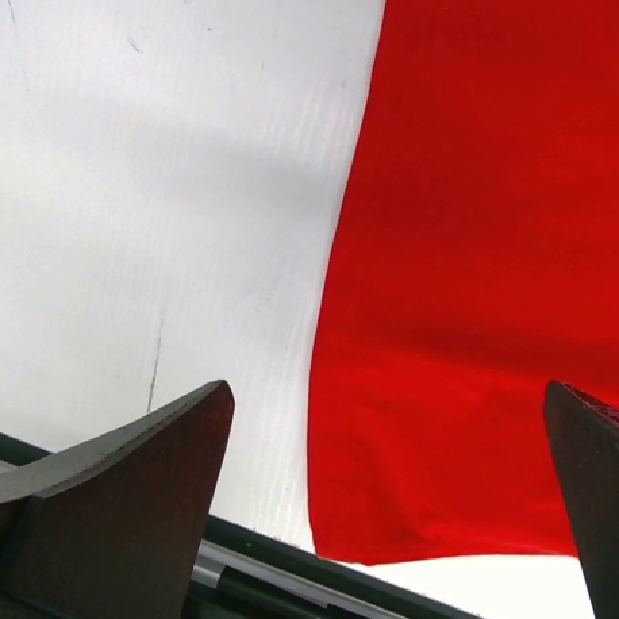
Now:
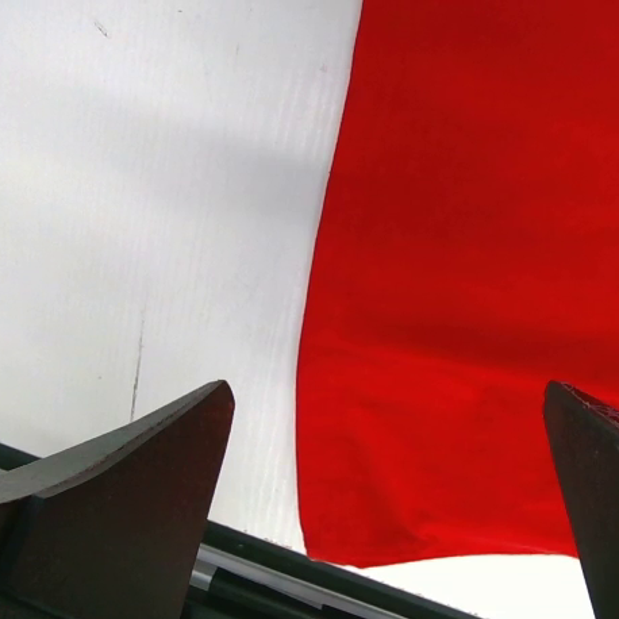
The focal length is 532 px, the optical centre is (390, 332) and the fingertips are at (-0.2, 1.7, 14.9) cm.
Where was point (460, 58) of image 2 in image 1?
[472, 75]
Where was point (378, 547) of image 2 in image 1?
[385, 546]
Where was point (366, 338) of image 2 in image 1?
[378, 341]
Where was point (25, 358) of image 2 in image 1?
[45, 357]
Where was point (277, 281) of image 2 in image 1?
[294, 285]
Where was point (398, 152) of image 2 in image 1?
[412, 163]
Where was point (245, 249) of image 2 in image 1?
[263, 254]
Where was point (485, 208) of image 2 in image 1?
[492, 218]
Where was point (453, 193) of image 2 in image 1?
[462, 203]
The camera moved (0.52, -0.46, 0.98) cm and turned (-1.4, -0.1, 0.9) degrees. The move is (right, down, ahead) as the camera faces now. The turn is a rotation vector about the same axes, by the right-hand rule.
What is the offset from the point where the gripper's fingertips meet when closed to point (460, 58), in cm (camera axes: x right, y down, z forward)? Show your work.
In image 1: (472, 75)
Lens distortion: small
Without the rotation = (472, 75) rotated by (1.4, 0.1, -0.9) degrees = (470, 57)
Shift in x = 470 − 460 = 10 px
Pixels from centre = 470 − 390 = 80 px
Depth = (focal length × move right − pixels from centre × move ahead) ÷ shift = (532 × 0.52 − 80 × 0.98) ÷ 10 = (276.64 − 78.4) ÷ 10 = 198.24 ÷ 10 = 19.8 cm
Right of the camera ≈ 2.6 cm
Down from the camera ≈ -10.3 cm
From the fingertips = (right, down, depth) − fingertips = (2.6, -10.3, 19.8) − (-0.2, 1.7, 14.9) = (2.8, -12.0, 4.9) cm
Would the fingertips close on that exact spot? no
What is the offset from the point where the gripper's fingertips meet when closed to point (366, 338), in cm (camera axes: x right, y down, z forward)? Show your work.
In image 1: (378, 341)
Lens distortion: small
Without the rotation = (378, 341) rotated by (1.4, 0.1, -0.9) degrees = (379, 328)
Shift in x = 379 − 366 = 13 px
Pixels from centre = 379 − 390 = -11 px
Depth = (focal length × move right − pixels from centre × move ahead) ÷ shift = (532 × 0.52 − (-11) × 0.98) ÷ 13 = (276.64 − (-10.78)) ÷ 13 = 287.42 ÷ 13 = 22.1 cm
Right of the camera = (x − centre x) × depth ÷ focal length = (366 − 390) × 22.1 ÷ 532 = -1.0 cm
Down from the camera = (y − centre y) × depth ÷ focal length = (338 − 332) × 22.1 ÷ 532 = 0.2 cm
From the fingertips = (right, down, depth) − fingertips = (-1.0, 0.2, 22.1) − (-0.2, 1.7, 14.9) = (-0.8, -1.5, 7.2) cm
Would the fingertips close on that exact spot? no
